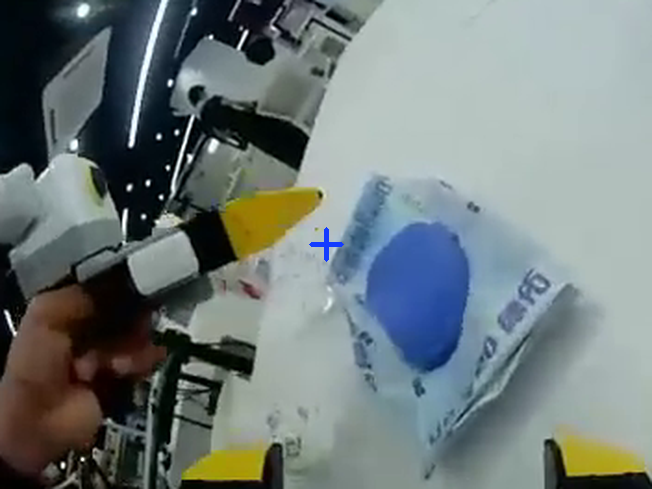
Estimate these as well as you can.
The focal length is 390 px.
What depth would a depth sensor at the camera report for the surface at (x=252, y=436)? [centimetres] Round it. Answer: about 24 centimetres
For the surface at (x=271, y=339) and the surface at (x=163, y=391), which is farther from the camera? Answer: the surface at (x=163, y=391)
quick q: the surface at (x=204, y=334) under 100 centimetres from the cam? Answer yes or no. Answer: no
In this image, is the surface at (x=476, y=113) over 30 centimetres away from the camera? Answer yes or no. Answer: no
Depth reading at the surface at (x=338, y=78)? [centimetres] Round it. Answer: about 86 centimetres
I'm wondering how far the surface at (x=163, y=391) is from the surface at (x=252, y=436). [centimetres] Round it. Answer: about 46 centimetres
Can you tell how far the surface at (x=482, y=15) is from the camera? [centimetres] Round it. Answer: about 31 centimetres
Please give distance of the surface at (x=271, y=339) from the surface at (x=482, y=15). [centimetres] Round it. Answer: about 47 centimetres
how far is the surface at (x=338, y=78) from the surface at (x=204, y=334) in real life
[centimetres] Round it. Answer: about 144 centimetres
